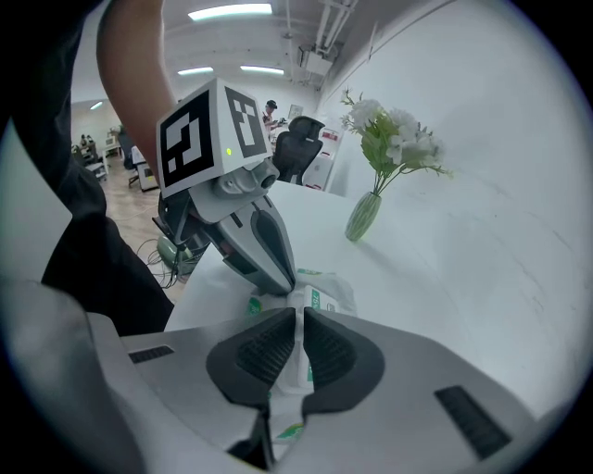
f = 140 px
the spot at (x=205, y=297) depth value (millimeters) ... 168
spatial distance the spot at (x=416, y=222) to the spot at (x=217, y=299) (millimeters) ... 671
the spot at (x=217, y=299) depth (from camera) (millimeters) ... 172
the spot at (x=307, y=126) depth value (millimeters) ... 1030
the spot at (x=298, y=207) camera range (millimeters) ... 457
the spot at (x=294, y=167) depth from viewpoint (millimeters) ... 1337
